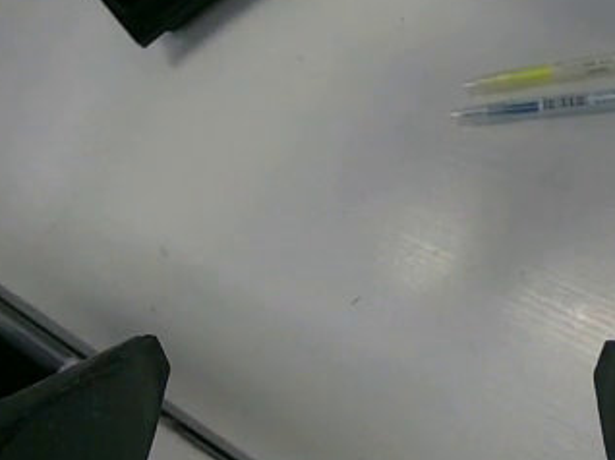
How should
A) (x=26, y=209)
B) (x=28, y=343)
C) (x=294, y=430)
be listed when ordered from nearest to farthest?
1. (x=294, y=430)
2. (x=28, y=343)
3. (x=26, y=209)

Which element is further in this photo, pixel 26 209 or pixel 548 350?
pixel 26 209

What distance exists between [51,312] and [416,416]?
318 mm

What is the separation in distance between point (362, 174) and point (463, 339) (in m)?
0.122

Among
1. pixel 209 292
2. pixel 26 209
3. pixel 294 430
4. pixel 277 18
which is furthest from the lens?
pixel 26 209

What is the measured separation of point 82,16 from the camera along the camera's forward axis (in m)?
0.678

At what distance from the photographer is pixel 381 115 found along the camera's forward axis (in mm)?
460

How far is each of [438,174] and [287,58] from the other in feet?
0.505

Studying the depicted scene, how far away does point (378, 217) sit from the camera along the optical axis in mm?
441

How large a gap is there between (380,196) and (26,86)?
0.395 metres

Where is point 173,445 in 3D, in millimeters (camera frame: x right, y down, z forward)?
(-81, 132, 473)

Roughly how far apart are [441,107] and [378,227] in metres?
0.079

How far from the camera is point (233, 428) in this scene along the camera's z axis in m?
0.458

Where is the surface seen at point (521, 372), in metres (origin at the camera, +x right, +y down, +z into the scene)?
(0.105, 0.070, 0.362)

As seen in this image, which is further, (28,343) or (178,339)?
(28,343)

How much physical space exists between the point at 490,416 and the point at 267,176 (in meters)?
0.218

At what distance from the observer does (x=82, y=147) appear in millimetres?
624

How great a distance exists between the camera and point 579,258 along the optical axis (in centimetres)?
36.2

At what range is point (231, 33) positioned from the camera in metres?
0.562

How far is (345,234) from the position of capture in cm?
45.0

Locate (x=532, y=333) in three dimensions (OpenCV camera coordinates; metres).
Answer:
(0.112, 0.051, 0.365)

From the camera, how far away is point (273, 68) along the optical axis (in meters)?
0.526

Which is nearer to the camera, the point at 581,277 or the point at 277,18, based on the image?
the point at 581,277
